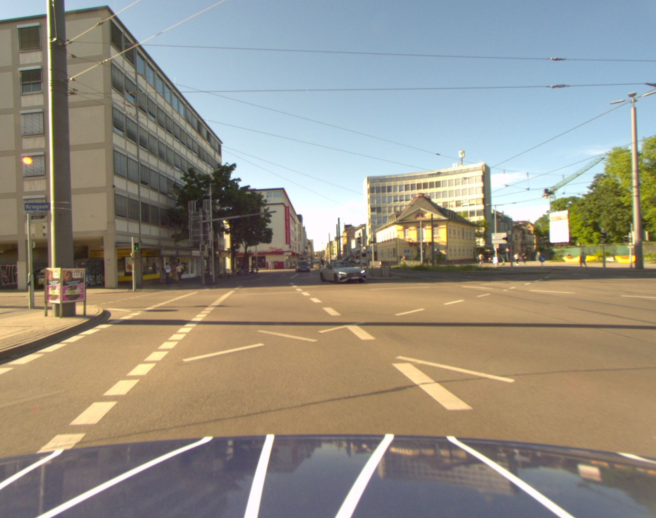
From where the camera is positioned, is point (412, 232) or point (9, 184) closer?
point (9, 184)

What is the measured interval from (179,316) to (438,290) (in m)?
12.5

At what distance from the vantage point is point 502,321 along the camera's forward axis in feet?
31.5

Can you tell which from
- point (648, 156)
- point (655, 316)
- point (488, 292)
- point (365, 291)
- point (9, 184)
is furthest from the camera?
point (648, 156)

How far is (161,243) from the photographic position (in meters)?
29.5

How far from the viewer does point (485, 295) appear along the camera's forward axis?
16.1 metres

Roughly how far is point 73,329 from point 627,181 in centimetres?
8259

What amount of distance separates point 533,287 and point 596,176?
75790mm

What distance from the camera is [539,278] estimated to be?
25.0 m

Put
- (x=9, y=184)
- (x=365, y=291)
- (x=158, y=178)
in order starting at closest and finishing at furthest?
(x=365, y=291)
(x=9, y=184)
(x=158, y=178)

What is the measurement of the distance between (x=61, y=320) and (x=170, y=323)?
2710 millimetres

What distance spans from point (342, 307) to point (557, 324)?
5656mm

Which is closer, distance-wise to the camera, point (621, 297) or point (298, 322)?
point (298, 322)

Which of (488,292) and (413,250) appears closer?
(488,292)

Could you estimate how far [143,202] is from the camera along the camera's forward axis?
2616cm

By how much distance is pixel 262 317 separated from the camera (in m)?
9.70

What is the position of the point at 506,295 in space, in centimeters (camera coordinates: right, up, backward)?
(711, -149, -1600)

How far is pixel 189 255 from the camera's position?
3189 centimetres

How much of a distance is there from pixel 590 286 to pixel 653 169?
6787 centimetres

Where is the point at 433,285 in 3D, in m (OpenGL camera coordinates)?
(5.78, -1.50, -21.62)

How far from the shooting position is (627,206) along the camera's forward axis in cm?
7614

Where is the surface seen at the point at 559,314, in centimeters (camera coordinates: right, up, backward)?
(615, -152, -1086)

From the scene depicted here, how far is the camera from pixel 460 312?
1120 cm
